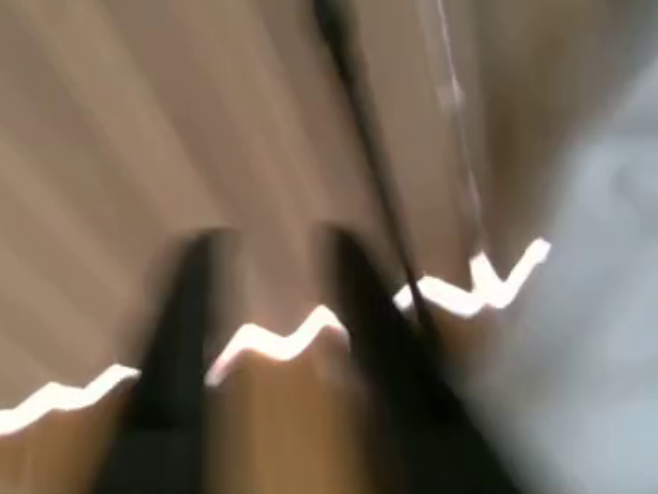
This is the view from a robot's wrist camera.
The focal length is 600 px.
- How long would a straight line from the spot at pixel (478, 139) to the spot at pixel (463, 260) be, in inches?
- 9.5in
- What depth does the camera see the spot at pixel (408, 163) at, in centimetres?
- 87.1cm
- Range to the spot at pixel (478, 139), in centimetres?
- 87.3cm
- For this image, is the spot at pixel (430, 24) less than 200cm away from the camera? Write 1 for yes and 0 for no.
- 1
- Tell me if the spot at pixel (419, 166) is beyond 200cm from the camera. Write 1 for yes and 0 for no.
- 0
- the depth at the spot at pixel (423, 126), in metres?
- 0.834m
